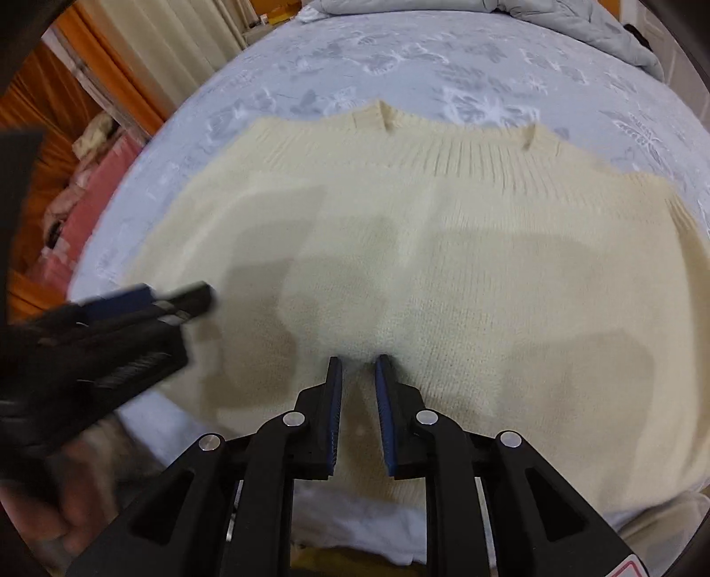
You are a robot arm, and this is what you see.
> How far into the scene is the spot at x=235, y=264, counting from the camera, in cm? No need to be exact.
16 cm.
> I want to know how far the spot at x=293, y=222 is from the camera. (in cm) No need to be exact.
17 cm.
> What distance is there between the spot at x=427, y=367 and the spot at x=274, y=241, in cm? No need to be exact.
12 cm.
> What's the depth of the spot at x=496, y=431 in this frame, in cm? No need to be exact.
11 cm.
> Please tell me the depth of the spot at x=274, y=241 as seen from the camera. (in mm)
166 mm.
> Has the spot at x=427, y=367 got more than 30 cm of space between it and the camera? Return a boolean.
False
